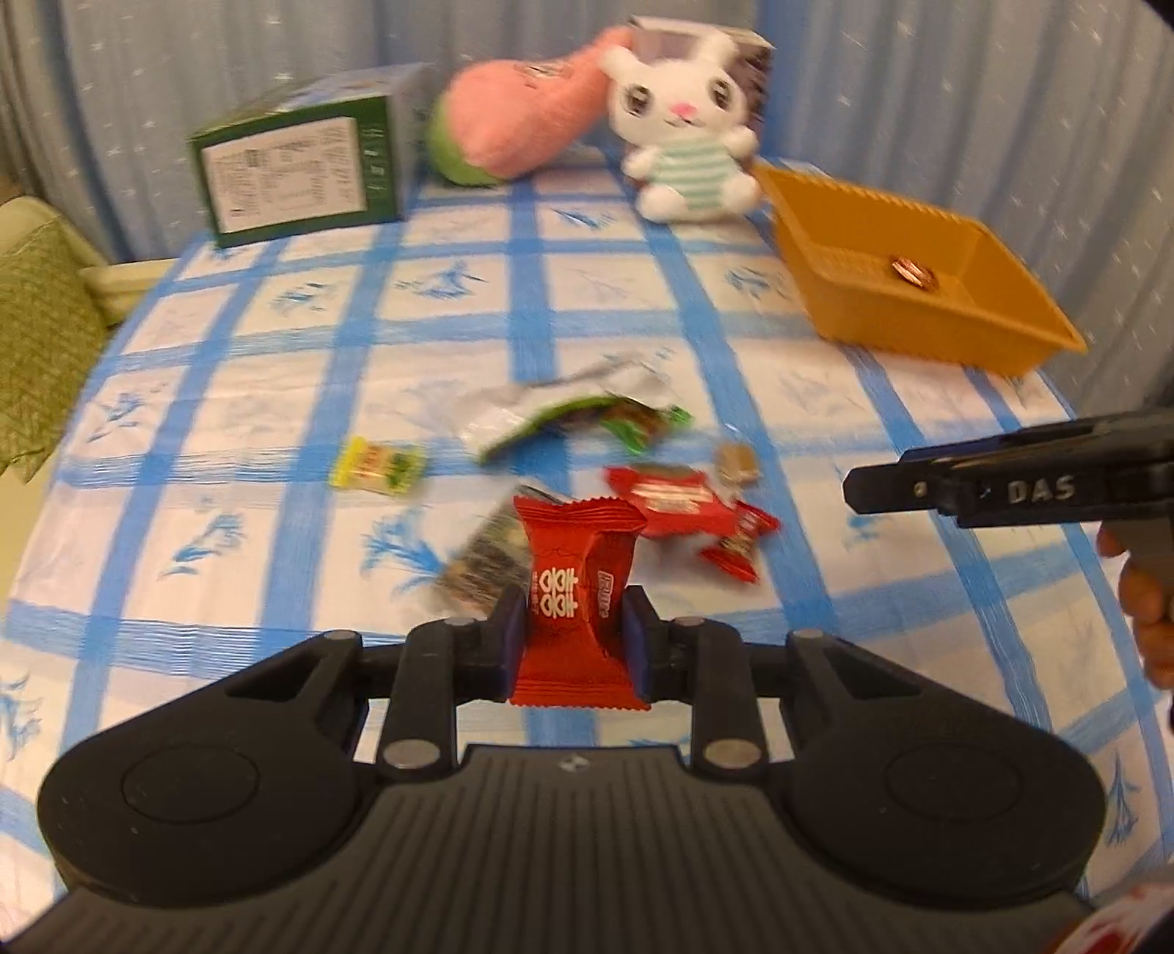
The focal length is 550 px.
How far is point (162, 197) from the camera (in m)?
0.802
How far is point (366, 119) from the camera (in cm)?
38.1
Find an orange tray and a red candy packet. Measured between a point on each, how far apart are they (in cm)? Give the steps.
Orange tray: at (1000, 303), depth ~ 39.1 cm
Red candy packet: at (585, 541), depth ~ 14.8 cm
Offset across the image ~ 44.3 cm
Depth offset = 39.1 - 14.8 = 24.3 cm
Straight-line distance = sqrt(offset across the image**2 + depth offset**2) = sqrt(44.3**2 + 24.3**2) = 50.5 cm
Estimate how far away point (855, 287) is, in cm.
29.7
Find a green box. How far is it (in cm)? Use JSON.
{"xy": [323, 153], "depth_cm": 39.4}
